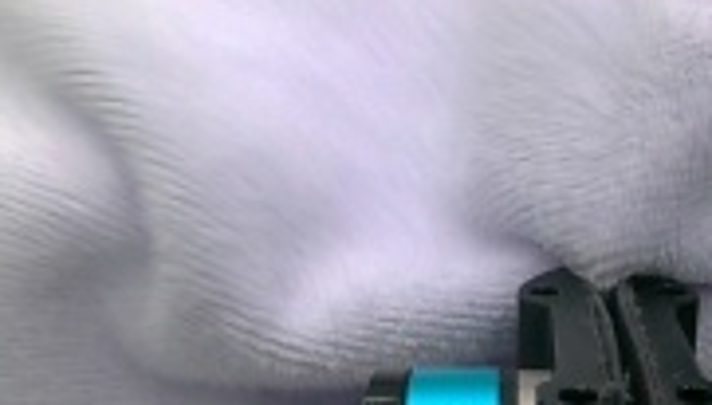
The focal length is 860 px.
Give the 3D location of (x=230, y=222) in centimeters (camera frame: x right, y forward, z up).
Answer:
(-1.4, 10.2, -0.2)

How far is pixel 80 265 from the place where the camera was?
0.104 metres

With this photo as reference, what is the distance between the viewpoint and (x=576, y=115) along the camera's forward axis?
10.5 centimetres

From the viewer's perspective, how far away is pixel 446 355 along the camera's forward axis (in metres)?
0.100

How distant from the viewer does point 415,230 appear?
110 mm

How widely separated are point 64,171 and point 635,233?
6.6 centimetres

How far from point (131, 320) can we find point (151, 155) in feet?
0.063

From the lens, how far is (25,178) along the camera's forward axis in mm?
103

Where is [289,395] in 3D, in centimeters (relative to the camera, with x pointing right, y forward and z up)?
(-0.8, 10.6, -2.4)

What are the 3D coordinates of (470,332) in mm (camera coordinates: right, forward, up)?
(14, 100, -15)

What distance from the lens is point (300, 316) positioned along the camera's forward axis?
3.90 inches

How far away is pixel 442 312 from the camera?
0.099 m

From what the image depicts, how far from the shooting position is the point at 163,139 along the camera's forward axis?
0.106 meters

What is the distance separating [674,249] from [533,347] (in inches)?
0.88

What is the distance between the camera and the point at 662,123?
0.314 ft

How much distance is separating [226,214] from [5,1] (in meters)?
0.042

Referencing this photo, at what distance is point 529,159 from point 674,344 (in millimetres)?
32

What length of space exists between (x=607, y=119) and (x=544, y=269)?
0.066 ft
